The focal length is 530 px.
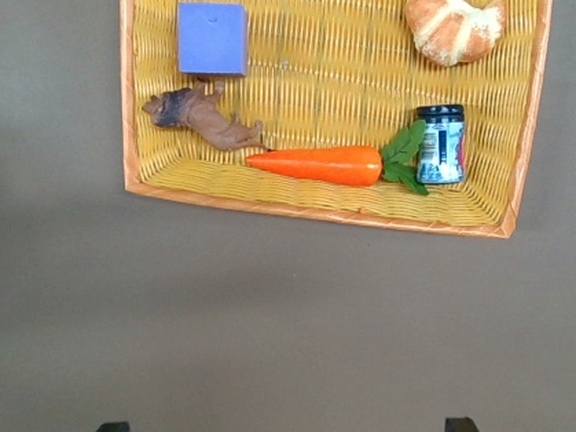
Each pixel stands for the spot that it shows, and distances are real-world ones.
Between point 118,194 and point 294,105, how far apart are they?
21.9 cm

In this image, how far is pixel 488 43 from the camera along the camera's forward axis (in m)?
0.509

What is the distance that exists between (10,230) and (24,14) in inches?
9.25

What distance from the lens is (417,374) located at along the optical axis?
0.620m

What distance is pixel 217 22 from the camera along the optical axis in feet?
1.665

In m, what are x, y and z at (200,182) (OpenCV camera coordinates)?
(-0.090, -0.034, 0.558)

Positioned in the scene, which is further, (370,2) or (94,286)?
(94,286)

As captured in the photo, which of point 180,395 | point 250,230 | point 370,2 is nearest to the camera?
point 370,2

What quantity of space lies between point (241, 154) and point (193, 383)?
280 millimetres

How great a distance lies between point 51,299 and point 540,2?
2.001 feet

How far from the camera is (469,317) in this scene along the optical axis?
60.3cm

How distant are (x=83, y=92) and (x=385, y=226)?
0.353 m

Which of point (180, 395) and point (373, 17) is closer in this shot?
point (373, 17)

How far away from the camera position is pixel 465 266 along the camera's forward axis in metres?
0.593

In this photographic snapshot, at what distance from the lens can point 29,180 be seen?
0.612 meters

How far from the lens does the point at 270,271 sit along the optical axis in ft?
2.001

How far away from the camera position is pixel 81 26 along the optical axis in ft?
1.898

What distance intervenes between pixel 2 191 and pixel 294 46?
1.194 ft

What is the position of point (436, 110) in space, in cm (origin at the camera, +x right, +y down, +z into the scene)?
(14.9, -10.5, 52.6)

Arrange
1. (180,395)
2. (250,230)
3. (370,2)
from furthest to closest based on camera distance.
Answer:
(180,395) → (250,230) → (370,2)

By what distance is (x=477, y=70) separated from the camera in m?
0.550

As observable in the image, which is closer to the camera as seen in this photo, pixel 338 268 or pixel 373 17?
pixel 373 17

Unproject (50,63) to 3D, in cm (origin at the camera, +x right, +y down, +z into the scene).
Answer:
(-25.2, -16.2, 58.8)
